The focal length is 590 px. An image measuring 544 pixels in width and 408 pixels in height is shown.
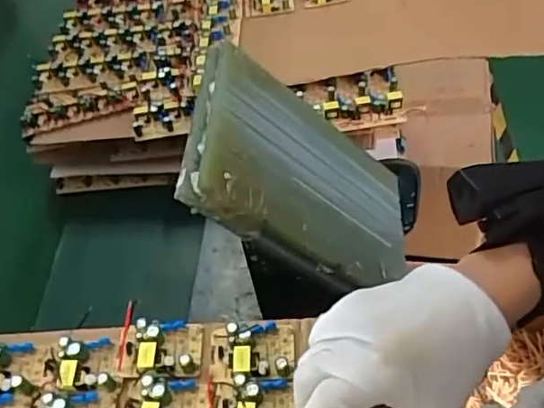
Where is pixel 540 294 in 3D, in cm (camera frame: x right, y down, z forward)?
(15.1, 5.1, 31.9)

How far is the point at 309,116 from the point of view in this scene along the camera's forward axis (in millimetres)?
589

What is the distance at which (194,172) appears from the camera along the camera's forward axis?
1.469 feet

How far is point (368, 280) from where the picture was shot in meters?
0.522

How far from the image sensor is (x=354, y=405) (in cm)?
27.8

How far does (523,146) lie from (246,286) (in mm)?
1400

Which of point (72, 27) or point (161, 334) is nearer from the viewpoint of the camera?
point (161, 334)

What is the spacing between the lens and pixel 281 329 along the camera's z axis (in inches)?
14.22

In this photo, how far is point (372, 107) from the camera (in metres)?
0.630

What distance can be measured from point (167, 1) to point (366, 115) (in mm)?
348

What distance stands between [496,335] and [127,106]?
0.503 m

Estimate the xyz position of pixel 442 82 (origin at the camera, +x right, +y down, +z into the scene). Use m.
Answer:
(0.340, -0.241, 1.176)

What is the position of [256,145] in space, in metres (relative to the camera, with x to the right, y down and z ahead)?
(-0.013, -0.049, 0.500)

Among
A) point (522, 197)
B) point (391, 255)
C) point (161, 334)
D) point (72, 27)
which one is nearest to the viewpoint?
point (522, 197)

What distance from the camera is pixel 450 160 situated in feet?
3.360

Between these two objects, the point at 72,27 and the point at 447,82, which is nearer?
the point at 72,27

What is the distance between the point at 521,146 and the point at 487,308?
5.226ft

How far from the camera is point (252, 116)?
513 mm

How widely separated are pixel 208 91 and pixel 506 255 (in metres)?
0.286

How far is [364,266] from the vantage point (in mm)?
522

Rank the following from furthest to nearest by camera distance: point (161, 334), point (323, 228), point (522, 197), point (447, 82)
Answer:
point (447, 82) > point (323, 228) > point (161, 334) > point (522, 197)

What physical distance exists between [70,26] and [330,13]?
343mm

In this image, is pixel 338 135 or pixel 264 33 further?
pixel 264 33
